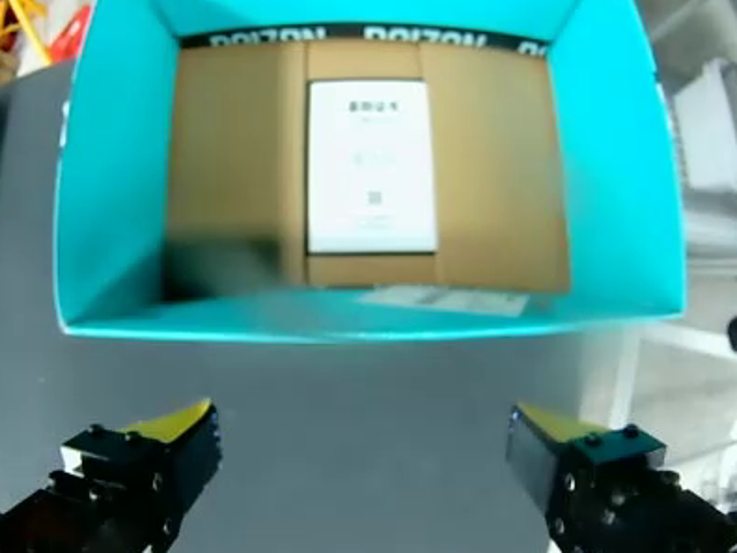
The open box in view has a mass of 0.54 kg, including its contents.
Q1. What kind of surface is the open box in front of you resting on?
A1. It is resting on a plain dark grey surface.

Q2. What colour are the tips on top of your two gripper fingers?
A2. Yellow

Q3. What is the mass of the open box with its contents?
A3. 0.54 kg

Q4. Jaw opening for the white label located at (370, 167)?
A4. around 4.4 inches

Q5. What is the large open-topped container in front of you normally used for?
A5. Holding or packing items

